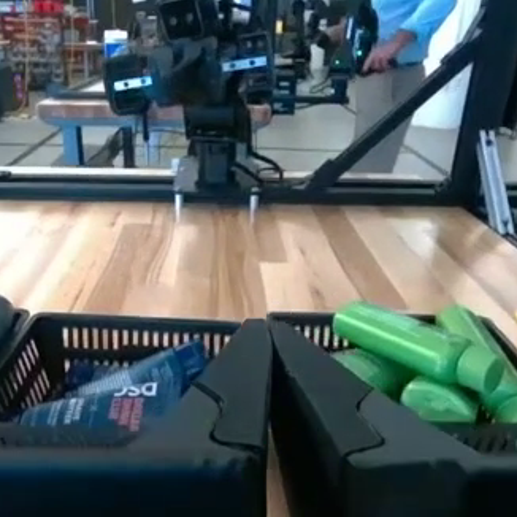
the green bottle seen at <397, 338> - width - 2.7 centimetres
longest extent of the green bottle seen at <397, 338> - 10.0 centimetres
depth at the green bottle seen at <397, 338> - 30.1 centimetres
